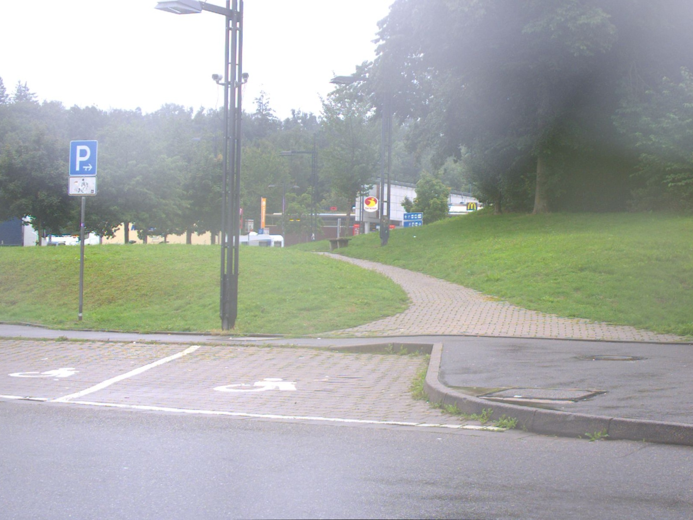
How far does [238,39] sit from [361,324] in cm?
482

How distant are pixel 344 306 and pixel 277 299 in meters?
1.44

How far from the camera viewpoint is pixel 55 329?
2437cm

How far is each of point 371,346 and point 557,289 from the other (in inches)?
337

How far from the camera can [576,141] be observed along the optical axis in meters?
44.8

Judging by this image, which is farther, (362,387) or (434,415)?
(362,387)

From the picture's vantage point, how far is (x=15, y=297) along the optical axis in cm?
2947

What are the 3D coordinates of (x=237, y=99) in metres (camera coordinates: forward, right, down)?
(23.31, -1.72, -2.50)

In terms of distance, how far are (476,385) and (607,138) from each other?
41052 mm

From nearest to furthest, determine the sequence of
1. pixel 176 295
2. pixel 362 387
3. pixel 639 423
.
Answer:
1. pixel 639 423
2. pixel 362 387
3. pixel 176 295

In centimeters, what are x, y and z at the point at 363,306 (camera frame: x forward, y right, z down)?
(2503, 29, 77)

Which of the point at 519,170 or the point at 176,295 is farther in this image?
the point at 519,170

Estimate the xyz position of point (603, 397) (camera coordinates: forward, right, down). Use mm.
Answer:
(13061, 2263, 1198)

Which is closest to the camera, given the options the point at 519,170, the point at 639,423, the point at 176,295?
the point at 639,423

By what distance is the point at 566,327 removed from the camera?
70.6ft

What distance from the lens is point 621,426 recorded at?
1118cm

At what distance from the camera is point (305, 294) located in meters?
26.0

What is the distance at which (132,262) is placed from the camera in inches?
1185

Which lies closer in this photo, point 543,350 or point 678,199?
point 543,350

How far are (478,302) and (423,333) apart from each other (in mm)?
5132

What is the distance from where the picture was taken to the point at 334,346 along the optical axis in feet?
65.3

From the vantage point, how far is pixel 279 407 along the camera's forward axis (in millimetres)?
14080

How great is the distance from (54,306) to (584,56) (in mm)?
21297
